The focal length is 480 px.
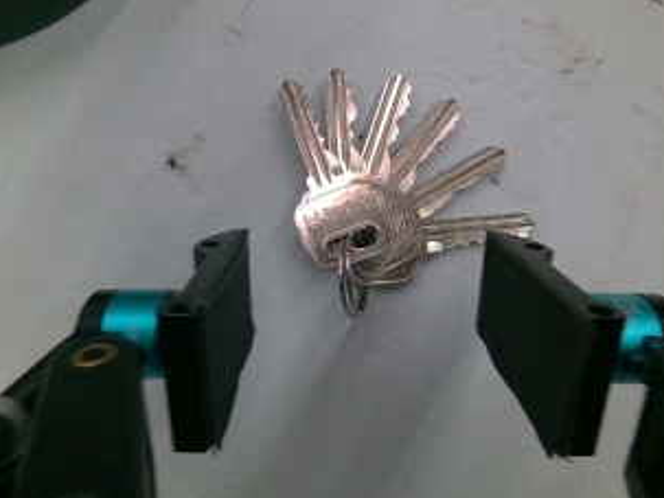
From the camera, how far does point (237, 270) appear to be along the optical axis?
0.089 m

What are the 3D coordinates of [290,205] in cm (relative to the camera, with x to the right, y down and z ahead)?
(-1.1, -1.2, 12.9)

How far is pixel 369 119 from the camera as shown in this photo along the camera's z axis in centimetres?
13.3

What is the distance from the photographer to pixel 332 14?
0.134 m

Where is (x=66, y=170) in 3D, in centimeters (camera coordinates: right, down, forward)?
(-7.3, -2.2, 12.7)

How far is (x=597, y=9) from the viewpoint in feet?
0.450

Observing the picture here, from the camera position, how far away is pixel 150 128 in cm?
12.9

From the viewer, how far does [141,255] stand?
0.126 meters

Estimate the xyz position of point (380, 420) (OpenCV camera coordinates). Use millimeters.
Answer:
(13, 45, 126)

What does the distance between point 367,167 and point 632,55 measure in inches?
3.31

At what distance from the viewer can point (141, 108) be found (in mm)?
130

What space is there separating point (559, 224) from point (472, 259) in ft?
0.087

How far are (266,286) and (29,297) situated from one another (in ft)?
0.207

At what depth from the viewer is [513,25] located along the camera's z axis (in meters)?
0.136

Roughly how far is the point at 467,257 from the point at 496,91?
0.048 metres

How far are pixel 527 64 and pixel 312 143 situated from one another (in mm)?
66

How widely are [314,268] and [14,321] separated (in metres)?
0.081

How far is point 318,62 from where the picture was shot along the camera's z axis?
0.436 ft
